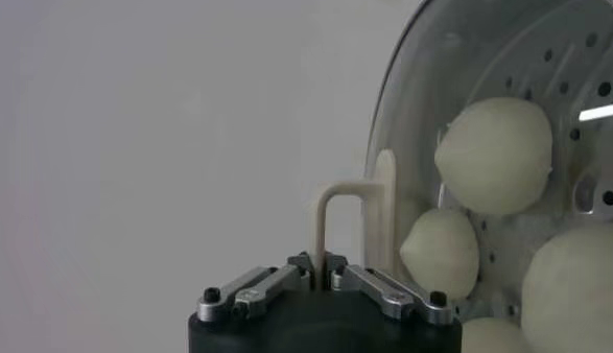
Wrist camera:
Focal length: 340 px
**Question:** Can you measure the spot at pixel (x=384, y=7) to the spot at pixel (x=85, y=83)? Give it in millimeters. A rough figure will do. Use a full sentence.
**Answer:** Going straight from the spot at pixel (x=384, y=7) to the spot at pixel (x=85, y=83) covers 442 millimeters.

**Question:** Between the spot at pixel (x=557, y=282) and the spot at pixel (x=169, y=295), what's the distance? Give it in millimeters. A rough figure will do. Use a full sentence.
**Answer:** Going straight from the spot at pixel (x=557, y=282) to the spot at pixel (x=169, y=295) covers 468 millimeters.

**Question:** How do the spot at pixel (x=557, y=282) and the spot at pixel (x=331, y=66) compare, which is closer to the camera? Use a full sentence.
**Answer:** Depth-wise, of the spot at pixel (x=557, y=282) and the spot at pixel (x=331, y=66), the nearer is the spot at pixel (x=557, y=282).

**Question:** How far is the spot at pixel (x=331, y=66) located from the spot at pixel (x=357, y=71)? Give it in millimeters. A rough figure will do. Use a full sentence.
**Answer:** Measured in 3D, the distance from the spot at pixel (x=331, y=66) to the spot at pixel (x=357, y=71) is 38 millimeters.

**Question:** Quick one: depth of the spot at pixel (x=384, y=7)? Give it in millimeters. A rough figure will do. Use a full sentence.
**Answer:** From the lens, the spot at pixel (x=384, y=7) is about 500 millimeters away.

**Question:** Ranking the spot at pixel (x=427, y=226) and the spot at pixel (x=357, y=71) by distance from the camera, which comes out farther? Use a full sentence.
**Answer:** Depth comparison of the spot at pixel (x=427, y=226) and the spot at pixel (x=357, y=71): the farther is the spot at pixel (x=357, y=71).

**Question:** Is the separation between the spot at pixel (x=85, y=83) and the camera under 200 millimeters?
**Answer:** Nope

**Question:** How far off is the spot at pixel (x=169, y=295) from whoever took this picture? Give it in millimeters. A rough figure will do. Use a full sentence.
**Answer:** From where the picture was taken, the spot at pixel (x=169, y=295) is about 486 millimeters away.

